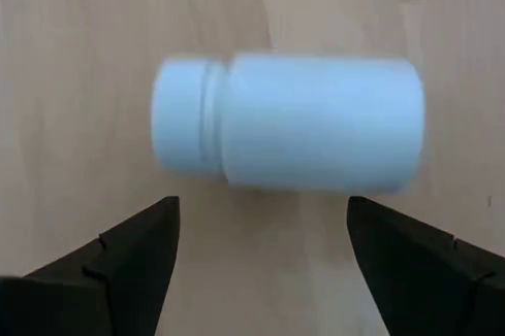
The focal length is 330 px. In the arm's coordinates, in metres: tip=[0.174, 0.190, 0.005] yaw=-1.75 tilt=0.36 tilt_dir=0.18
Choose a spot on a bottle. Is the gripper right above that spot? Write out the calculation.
Bottle: pixel (295, 123)
Spot straight below the gripper: (263, 201)
Error right in the image ≈ 0.009 m
Error up in the image ≈ 0.027 m
Image right, in the arm's axes = (cos(yaw), sin(yaw)) = (cos(-1.75), sin(-1.75)) = (-0.178, -0.984)
Image up, in the arm's axes = (-sin(yaw), cos(yaw)) = (0.984, -0.178)
Move = error right × image right + error up × image up = 0.009 × (-0.178, -0.984) + 0.027 × (0.984, -0.178) = (0.025, -0.014) m
New position = tip + move = (0.174, 0.190) + (0.025, -0.014) = (0.199, 0.176) m
Distance to move = √(0.025² + (-0.014)²) = 0.029 m
Lined up (within 0.02 m)? 0.029 ≥ 0.02, so no
